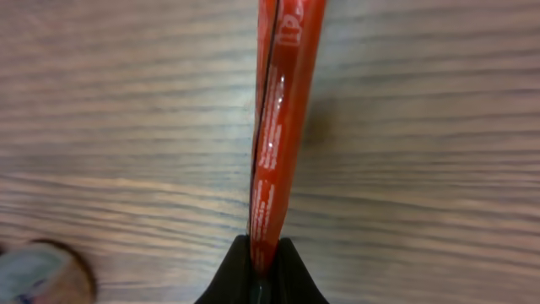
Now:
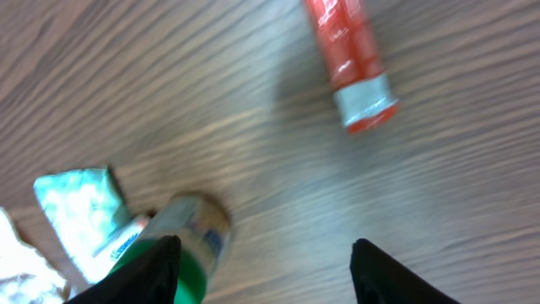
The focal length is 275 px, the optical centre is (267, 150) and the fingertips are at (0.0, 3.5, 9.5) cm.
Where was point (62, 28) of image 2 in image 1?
out of view
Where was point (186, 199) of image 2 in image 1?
[50, 250]
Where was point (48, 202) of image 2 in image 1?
out of view
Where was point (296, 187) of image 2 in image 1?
[191, 288]
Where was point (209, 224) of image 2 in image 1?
[60, 300]
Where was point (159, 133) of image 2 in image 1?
[51, 161]
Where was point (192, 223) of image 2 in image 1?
[31, 296]
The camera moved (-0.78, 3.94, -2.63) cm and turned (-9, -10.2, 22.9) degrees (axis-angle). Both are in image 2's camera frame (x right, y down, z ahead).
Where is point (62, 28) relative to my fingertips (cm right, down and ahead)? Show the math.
In image 1: out of view, so can't triangulate
Depth by eye ≈ 20.3 cm
Right of the camera ≈ -15.4 cm
Down from the camera ≈ -9.2 cm
From the fingertips = (right, down, depth) − fingertips = (-15.4, -9.2, 20.3) − (0.0, 3.5, 9.5) = (-15.4, -12.7, 10.8) cm
Between the fingers? no
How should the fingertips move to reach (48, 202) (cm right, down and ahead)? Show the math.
In image 1: out of view, so can't triangulate
Depth by eye ≈ 25.4 cm
Right of the camera ≈ -20.5 cm
Down from the camera ≈ 4.8 cm
From the fingertips = (right, down, depth) − fingertips = (-20.5, 4.8, 25.4) − (0.0, 3.5, 9.5) = (-20.5, 1.3, 15.9) cm
Between the fingers? no
